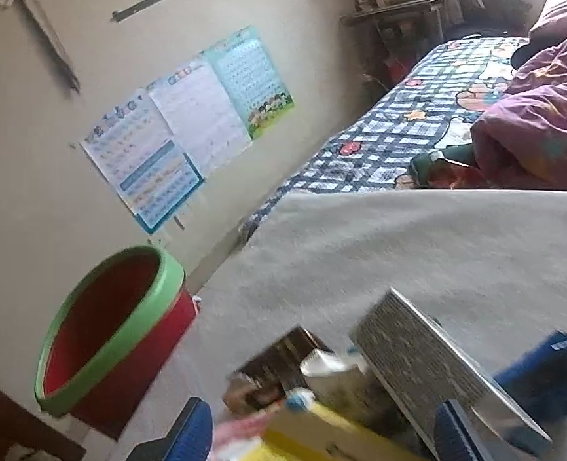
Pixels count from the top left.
Operator: Along the viewing direction, how far away is the spot at x=164, y=323 in meters? Reply in plain English.
Robot: The image puts the spot at x=164, y=323 at a depth of 0.39 meters.
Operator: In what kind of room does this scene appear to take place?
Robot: A bedroom
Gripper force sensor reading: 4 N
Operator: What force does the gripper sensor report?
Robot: 4 N
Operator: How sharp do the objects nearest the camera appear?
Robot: The objects nearest the camera appear somewhat blurred.
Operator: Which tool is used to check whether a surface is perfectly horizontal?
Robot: A spirit level
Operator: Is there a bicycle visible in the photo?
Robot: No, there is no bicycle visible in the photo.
